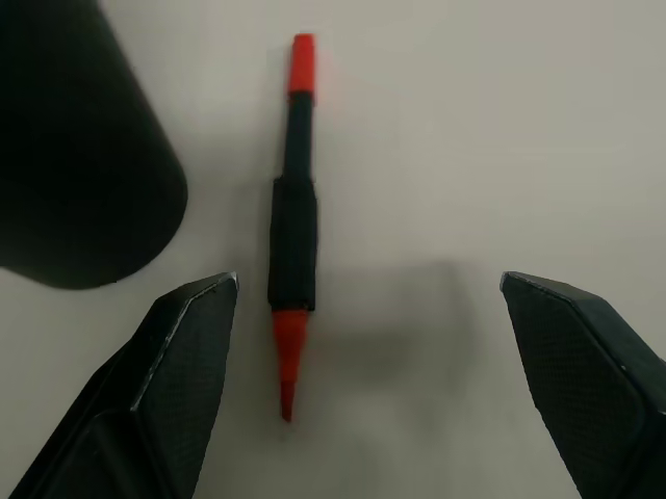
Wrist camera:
<question>camera to the marker at column 291, row 225 distance pls</question>
<answer>12.9 centimeters or so.</answer>
<question>From where this photo was taken, how far away is point column 240, row 192?</question>
<answer>Point column 240, row 192 sits about 14.1 centimeters away.</answer>
<question>Is point column 348, row 428 at less than 8 centimeters from the camera?</question>
<answer>No.</answer>
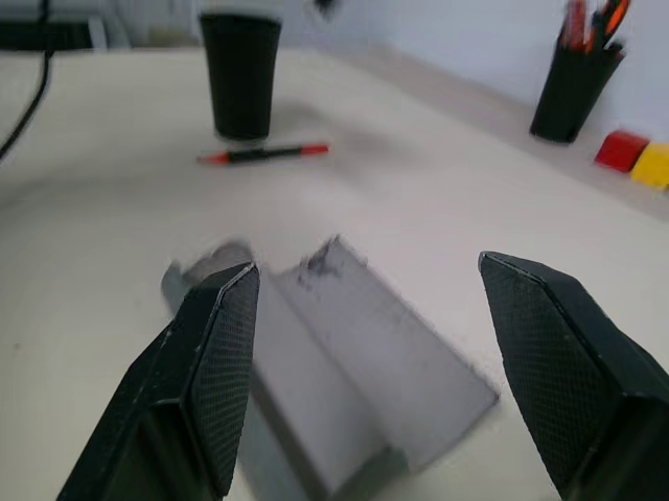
<question>camera to the red-capped black marker at column 264, row 153 distance pls</question>
<answer>41.7 centimeters or so.</answer>
<question>From where this photo was taken, how far away is point column 123, row 396?</question>
<answer>Point column 123, row 396 sits about 6.0 centimeters away.</answer>
<question>Is point column 418, row 317 at less than 11 centimeters from the camera?</question>
<answer>No.</answer>
